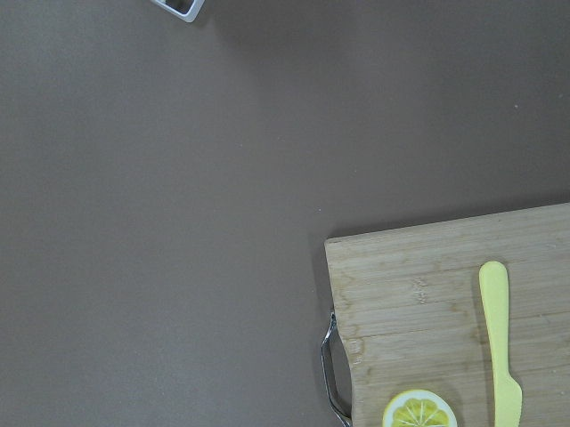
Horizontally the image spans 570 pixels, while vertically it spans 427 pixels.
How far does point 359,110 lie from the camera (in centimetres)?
34.8

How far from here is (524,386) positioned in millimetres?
341

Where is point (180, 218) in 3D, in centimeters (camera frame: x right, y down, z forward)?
(-9.3, 0.2, 36.7)

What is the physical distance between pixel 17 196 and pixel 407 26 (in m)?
0.373

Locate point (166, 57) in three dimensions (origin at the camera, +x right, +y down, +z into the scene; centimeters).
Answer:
(-10.3, -13.7, 35.7)

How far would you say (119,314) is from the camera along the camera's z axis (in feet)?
1.238

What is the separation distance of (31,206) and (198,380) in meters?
0.219

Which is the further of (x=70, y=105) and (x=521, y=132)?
(x=70, y=105)

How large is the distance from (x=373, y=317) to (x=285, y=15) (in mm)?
263

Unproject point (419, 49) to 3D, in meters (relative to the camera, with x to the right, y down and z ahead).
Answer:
(0.111, -0.137, 0.341)

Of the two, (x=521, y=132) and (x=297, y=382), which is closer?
(x=521, y=132)

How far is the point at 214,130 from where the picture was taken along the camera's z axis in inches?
14.13

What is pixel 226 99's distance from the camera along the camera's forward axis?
35.6 cm

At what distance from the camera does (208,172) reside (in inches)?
14.25

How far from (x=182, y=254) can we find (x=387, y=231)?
0.180 m

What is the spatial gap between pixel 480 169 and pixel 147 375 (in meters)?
0.345

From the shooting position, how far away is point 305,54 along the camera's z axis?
0.348 metres

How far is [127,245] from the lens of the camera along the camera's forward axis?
1.221 feet

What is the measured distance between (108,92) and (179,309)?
0.661 ft

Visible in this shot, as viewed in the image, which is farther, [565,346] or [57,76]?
[57,76]

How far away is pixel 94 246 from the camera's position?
37.5 centimetres
